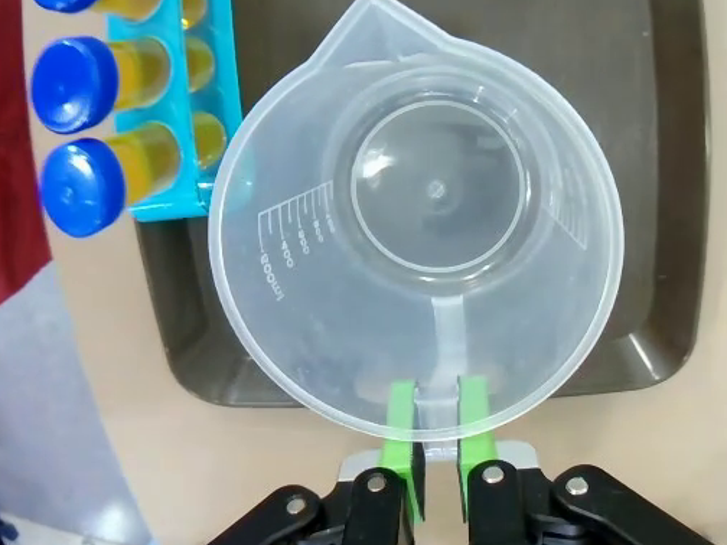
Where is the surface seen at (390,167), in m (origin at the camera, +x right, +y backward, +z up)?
(0.010, -0.206, 0.042)

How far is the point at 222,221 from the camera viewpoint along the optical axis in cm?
11.5

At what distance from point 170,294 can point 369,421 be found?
185 millimetres

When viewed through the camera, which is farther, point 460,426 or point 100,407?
point 100,407

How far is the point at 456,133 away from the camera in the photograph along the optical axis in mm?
196

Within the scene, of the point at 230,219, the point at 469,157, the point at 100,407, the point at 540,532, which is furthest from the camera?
the point at 100,407

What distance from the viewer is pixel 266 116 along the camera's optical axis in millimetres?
109

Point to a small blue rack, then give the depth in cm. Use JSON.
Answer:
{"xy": [205, 62], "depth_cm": 21.7}

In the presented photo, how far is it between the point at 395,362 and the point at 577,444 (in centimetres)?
20.5

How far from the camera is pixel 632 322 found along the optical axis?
26.2cm

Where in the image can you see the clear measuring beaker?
(419, 205)

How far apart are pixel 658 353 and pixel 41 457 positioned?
213.0 centimetres

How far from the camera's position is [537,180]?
0.186 meters

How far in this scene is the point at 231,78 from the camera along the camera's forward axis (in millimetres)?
236

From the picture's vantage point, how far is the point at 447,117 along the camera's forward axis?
0.195 meters

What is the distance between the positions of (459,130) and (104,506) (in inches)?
81.16

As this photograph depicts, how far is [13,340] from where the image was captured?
4.963 feet

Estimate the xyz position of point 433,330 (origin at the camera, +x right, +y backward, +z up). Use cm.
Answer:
(2.4, -17.7, -2.0)

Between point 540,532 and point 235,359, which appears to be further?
point 235,359
